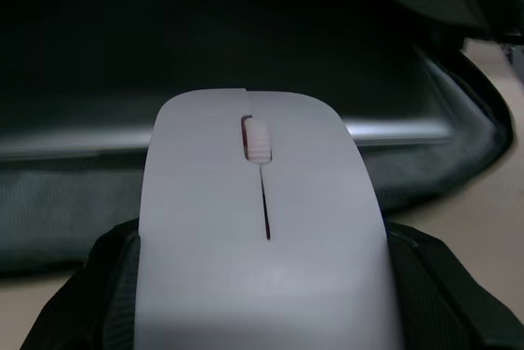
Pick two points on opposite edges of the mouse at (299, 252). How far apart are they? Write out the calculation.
Real span: about 5.3 cm
Opposite edges: (140, 252), (387, 252)
Apparent span = 387 - 140 = 247 px
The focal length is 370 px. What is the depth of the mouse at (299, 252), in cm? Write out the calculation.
Depth = focal length * real span / apparent span = 370 * 5.3 / 247 = 7.9 cm
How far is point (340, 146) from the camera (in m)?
0.10
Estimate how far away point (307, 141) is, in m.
0.10
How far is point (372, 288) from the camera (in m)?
0.08
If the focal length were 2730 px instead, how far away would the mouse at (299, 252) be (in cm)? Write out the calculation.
Depth = focal length * real span / apparent span = 2730 * 5.3 / 247 = 58.6 cm
